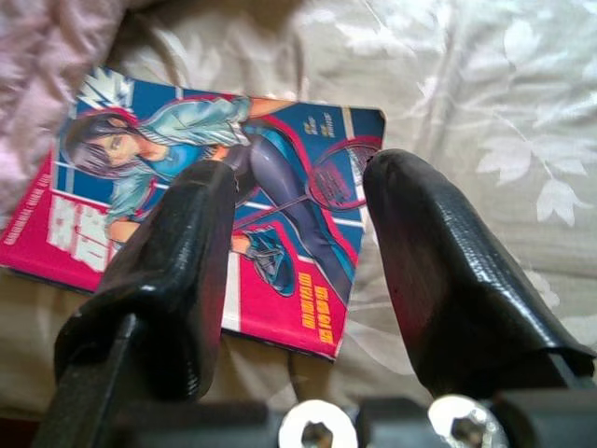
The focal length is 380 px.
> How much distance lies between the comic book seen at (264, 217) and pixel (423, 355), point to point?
about 15.6cm
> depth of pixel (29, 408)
about 23.2cm
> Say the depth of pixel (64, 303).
about 22.0cm
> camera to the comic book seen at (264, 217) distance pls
about 22.1cm
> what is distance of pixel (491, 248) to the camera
about 6.1cm
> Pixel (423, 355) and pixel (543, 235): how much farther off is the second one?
about 14.5cm
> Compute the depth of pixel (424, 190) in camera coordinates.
about 7.0cm
